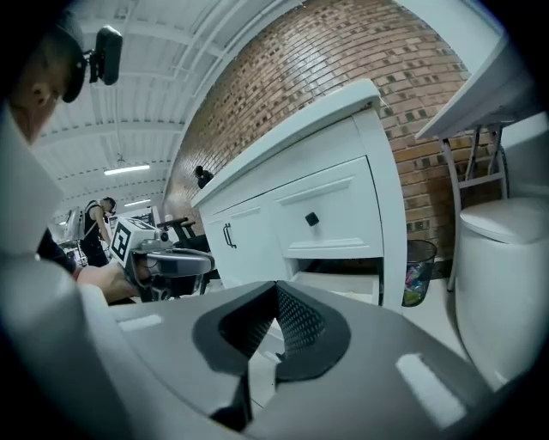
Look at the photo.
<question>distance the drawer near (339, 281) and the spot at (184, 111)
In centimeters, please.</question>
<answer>333.7 cm</answer>
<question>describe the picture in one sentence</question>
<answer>A fisheye gripper view of a white cabinet with its lower drawer partly open against a brick wall, with a person holding another gripper device at left and someone else in the background.</answer>
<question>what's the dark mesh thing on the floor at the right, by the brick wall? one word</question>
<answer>bin</answer>
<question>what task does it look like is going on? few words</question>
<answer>probably opening or closing a drawer</answer>
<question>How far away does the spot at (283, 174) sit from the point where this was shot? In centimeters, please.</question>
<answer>35.7 cm</answer>
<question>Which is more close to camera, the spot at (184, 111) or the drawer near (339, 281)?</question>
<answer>the drawer near (339, 281)</answer>
